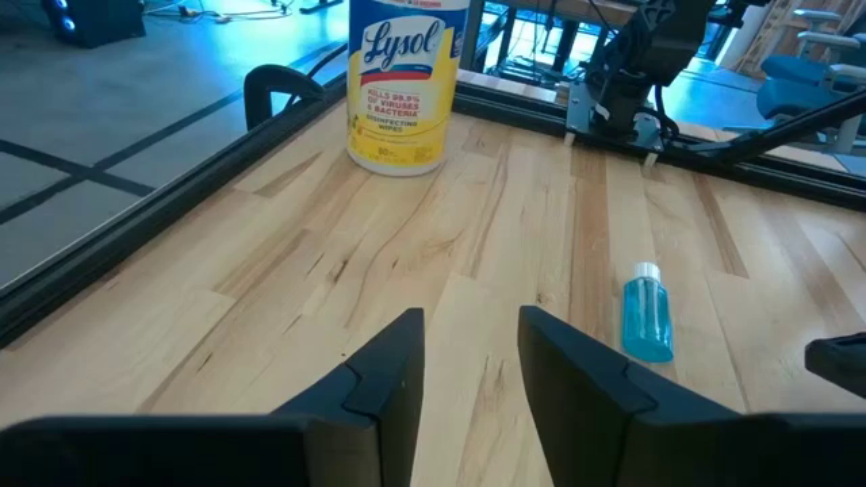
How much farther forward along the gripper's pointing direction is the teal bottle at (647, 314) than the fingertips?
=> In the pointing direction, the distance still to close between the jaws and the teal bottle at (647, 314) is 18.9 cm.
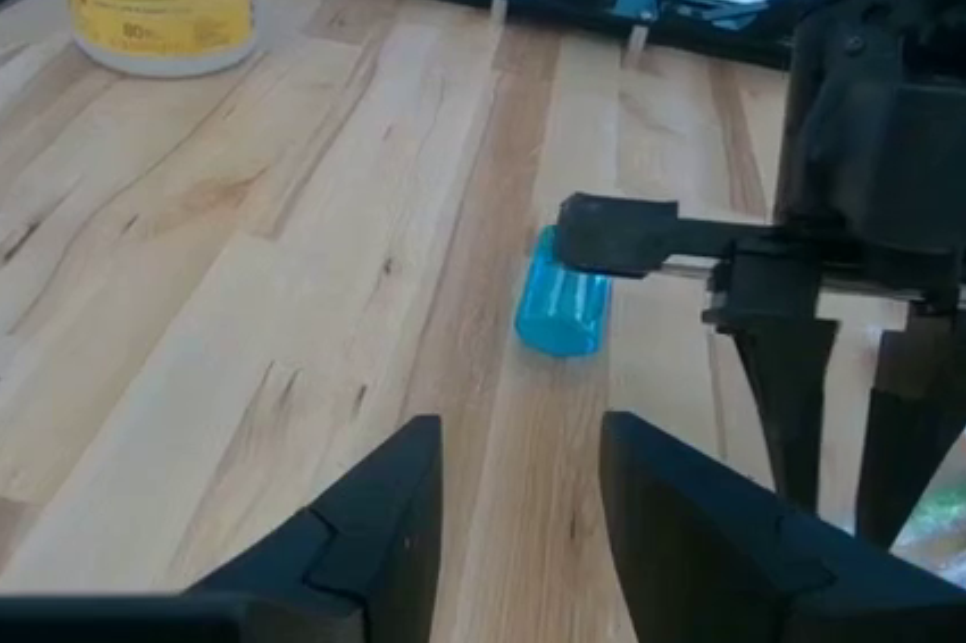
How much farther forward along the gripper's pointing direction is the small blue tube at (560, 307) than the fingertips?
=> In the pointing direction, the distance still to close between the jaws and the small blue tube at (560, 307) is 18.7 cm.
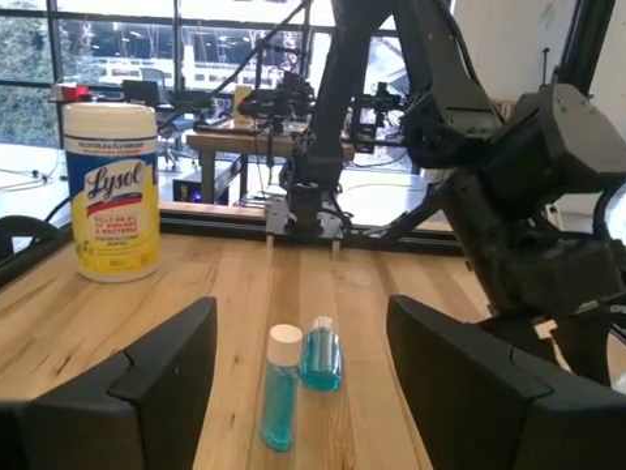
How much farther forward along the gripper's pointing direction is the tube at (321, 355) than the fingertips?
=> In the pointing direction, the distance still to close between the jaws and the tube at (321, 355) is 22.8 cm.
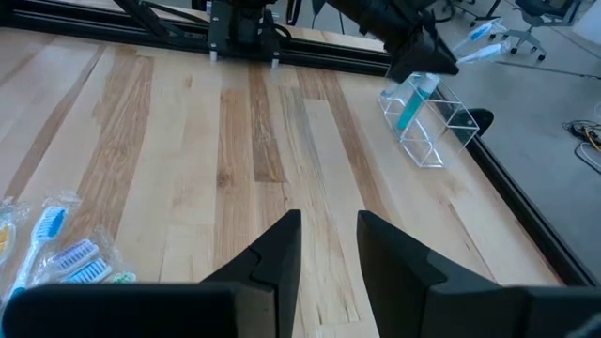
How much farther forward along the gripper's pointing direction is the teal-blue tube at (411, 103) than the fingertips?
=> In the pointing direction, the distance still to close between the jaws and the teal-blue tube at (411, 103) is 38.2 cm.
